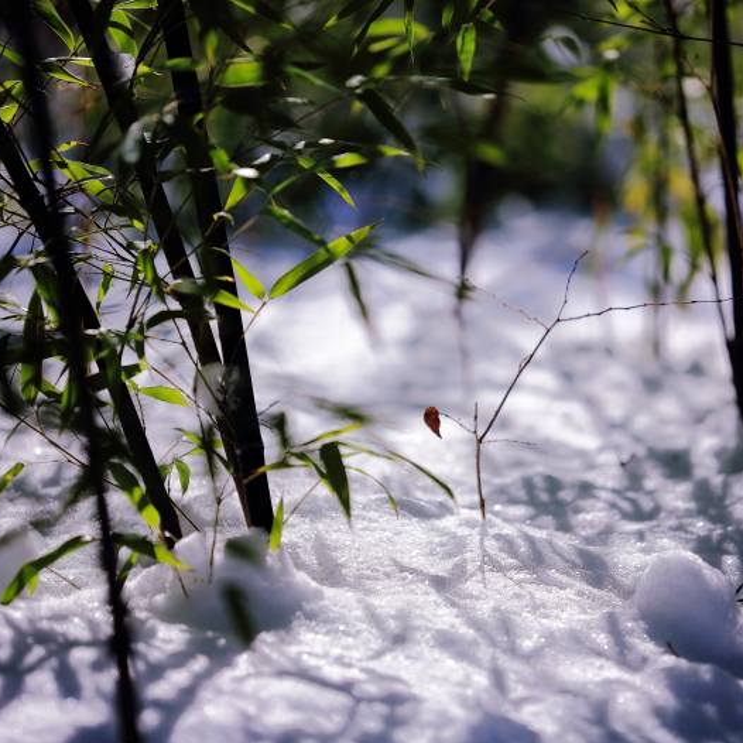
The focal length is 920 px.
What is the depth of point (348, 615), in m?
0.75
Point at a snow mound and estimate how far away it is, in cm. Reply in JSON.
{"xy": [225, 588], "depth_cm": 72.4}
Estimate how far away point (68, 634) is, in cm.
69.0
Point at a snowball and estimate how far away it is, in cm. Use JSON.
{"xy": [691, 609], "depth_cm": 75.2}
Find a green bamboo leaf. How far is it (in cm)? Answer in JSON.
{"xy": [33, 349], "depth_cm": 64.8}
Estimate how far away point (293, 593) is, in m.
0.75
